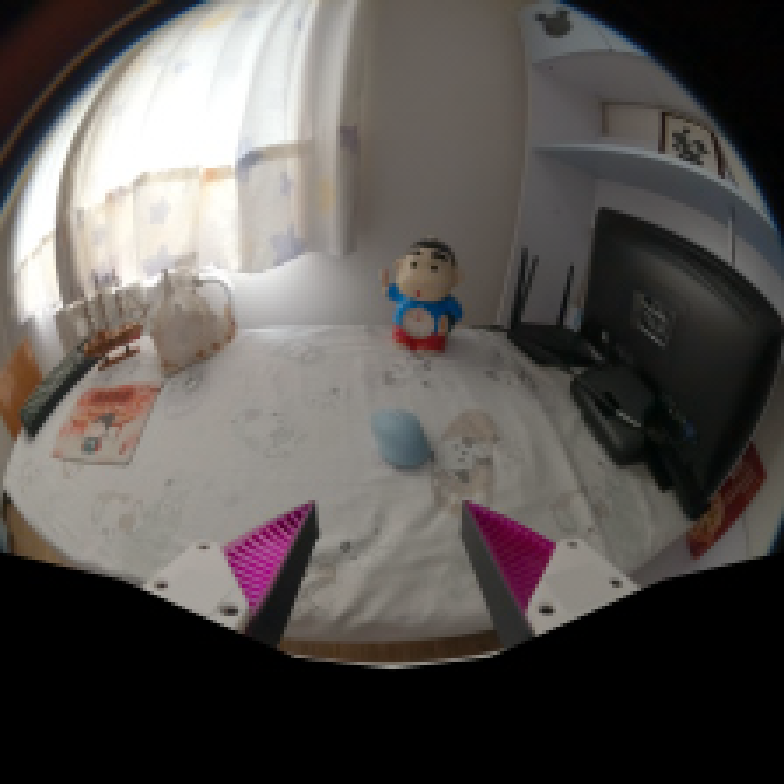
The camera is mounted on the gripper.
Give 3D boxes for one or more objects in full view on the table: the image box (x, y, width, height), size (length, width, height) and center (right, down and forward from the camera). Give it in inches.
- light blue computer mouse: [371, 410, 59, 59], [3.5, 2.1, 1.3], [0.3, 2.3, 15.6] in

